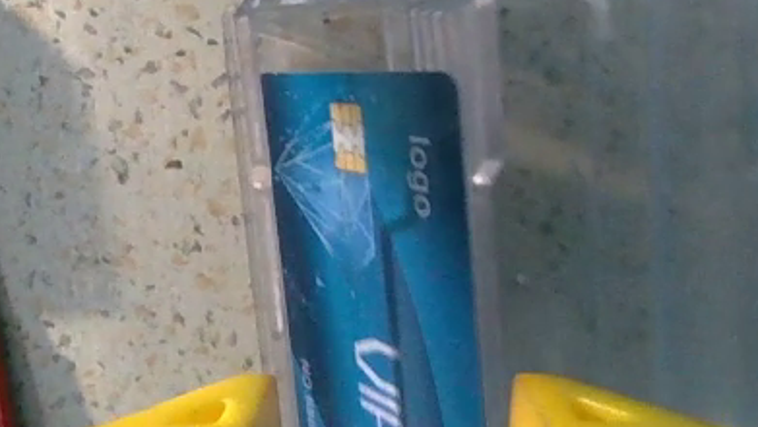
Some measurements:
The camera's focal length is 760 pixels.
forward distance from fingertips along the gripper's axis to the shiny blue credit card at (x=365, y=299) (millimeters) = 30
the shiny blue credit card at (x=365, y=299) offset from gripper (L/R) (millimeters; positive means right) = -4
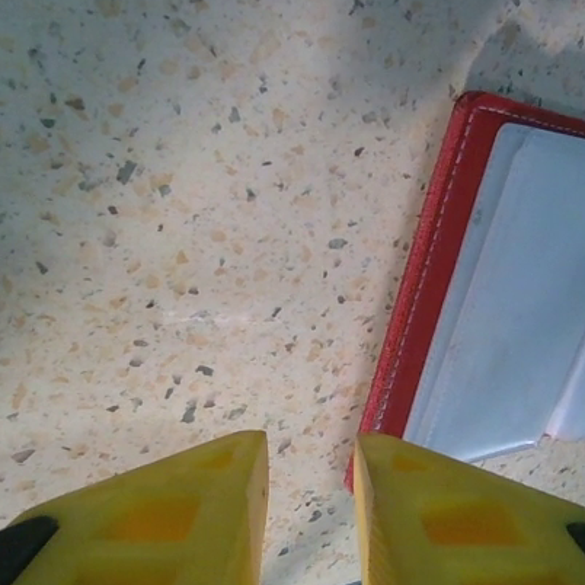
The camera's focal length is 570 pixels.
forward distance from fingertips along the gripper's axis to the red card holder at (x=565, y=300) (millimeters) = 69
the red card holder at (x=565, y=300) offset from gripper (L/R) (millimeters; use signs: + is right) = 71
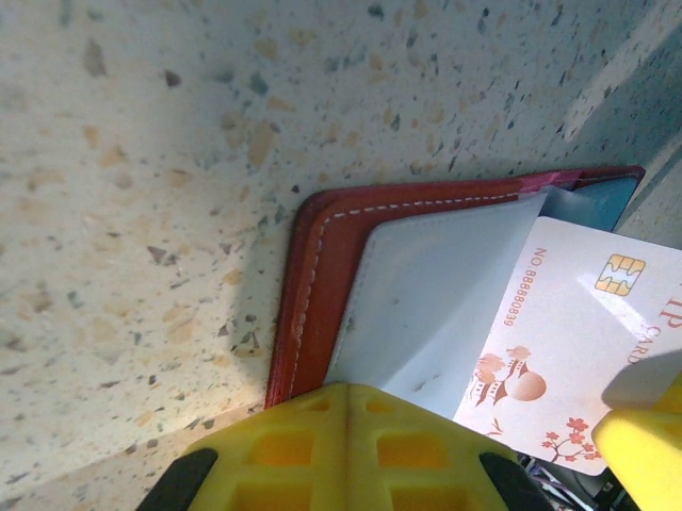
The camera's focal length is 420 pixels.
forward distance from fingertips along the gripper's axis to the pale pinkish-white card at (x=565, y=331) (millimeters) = 29
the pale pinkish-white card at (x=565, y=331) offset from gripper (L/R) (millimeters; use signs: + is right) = 62
